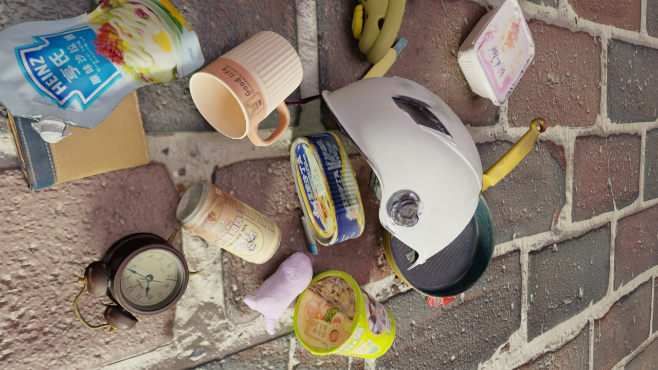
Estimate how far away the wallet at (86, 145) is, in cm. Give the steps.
Endpoints: (16, 152), (143, 126)
Real size ≈ 12.7 cm
Size in the image = √((143 − 16)² + (152 − 126)²) = 130 px
Focal length ≈ 470 px
Distance from the camera = focal length × real size ÷ size in the image = 470 × 12.7 ÷ 130 = 45.9 cm
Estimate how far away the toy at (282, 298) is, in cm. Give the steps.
Endpoints: (252, 310), (309, 257)
Real size ≈ 10.2 cm
Size in the image = √((309 − 252)² + (310 − 257)²) = 78 px
Distance from the camera = focal length × real size ÷ size in the image = 470 × 10.2 ÷ 78 = 61.5 cm
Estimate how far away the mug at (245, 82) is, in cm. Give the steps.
Endpoints: (206, 120), (299, 58)
Real size ≈ 13.0 cm
Size in the image = √((299 − 206)² + (120 − 58)²) = 112 px
Distance from the camera = focal length × real size ÷ size in the image = 470 × 13.0 ÷ 112 = 54.6 cm
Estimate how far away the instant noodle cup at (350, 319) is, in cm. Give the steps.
Endpoints: (292, 319), (394, 319)
Real size ≈ 14.3 cm
Size in the image = 394 − 292 = 102 px
Distance from the camera = focal length × real size ÷ size in the image = 470 × 14.3 ÷ 102 = 65.9 cm
